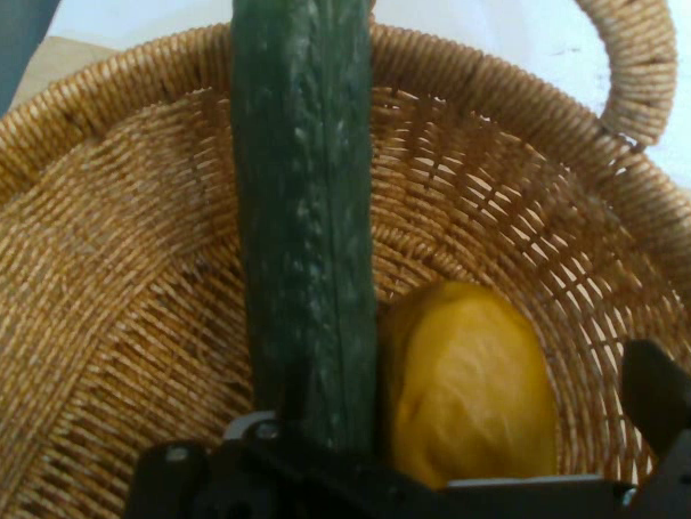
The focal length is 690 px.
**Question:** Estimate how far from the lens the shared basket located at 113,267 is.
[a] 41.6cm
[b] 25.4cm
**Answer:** [b] 25.4cm

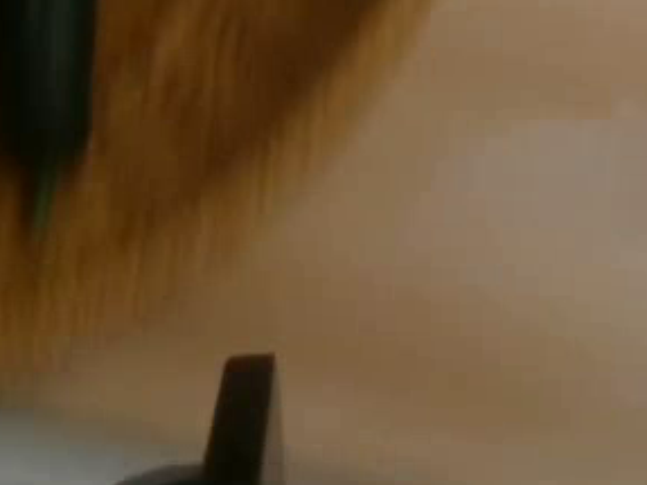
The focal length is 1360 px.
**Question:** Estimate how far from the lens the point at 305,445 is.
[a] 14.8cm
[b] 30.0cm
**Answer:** [b] 30.0cm

